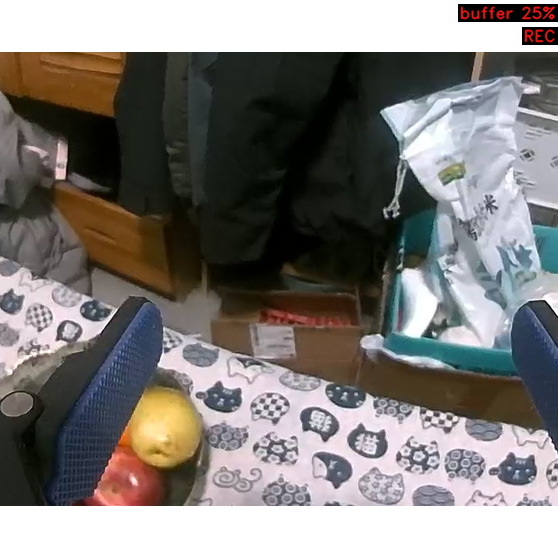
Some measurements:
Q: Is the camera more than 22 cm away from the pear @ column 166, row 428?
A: yes
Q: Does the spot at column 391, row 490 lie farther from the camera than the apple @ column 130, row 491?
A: yes
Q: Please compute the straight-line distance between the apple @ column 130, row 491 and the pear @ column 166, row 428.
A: 6.9 cm
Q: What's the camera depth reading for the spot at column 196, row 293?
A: 112.5 cm
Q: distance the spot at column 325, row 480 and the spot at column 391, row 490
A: 6.2 cm
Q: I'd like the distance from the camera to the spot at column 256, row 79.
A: 55.8 cm
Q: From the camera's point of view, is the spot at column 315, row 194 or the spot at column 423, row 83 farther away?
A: the spot at column 315, row 194
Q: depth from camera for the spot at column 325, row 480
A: 42.6 cm
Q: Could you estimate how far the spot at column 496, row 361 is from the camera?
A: 56.9 cm
